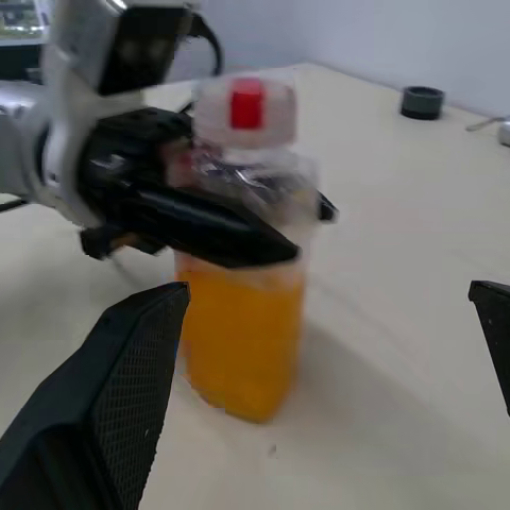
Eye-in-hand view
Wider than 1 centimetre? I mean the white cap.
yes
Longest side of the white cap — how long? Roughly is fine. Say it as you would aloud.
four centimetres
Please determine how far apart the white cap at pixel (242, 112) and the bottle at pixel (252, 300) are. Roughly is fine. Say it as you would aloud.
seven centimetres
